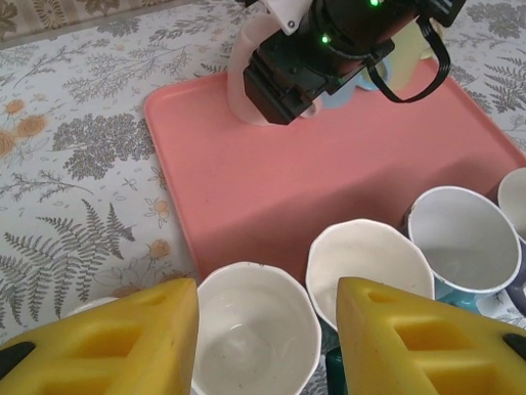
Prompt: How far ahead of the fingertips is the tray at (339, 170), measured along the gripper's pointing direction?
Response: approximately 30.8 cm

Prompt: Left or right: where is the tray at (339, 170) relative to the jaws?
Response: right

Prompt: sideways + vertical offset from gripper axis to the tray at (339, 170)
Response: 8.2 cm right, then 13.6 cm down

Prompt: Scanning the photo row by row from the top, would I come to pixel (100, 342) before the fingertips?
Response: no

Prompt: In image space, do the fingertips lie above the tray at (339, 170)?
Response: no

